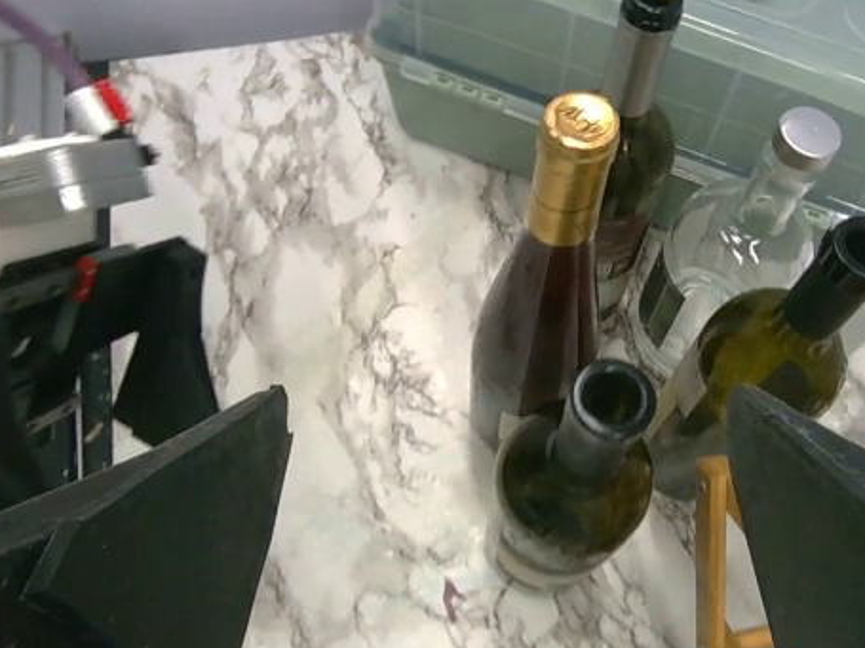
If you swept your gaze across the photo from one side edge to the other, which edge, left or right, should you start from to reach the wine bottle near [770, 339] as late as possible? Answer: left
Is the wine bottle near [770, 339] in the direction the gripper goes when it moves left in the camera image? Answer: no
If objects in the photo were listed from top to bottom, which of the wine bottle near [770, 339] or the silver cap near [805, 139] would come earlier? Answer: the silver cap
Which gripper side, left or right, should face away from the silver cap near [805, 139] for a sideways push, as the camera sees it? Answer: left
Judged from the camera's view, is the sentence 'the silver cap near [805, 139] is not on the gripper's right' false or true? Answer: false
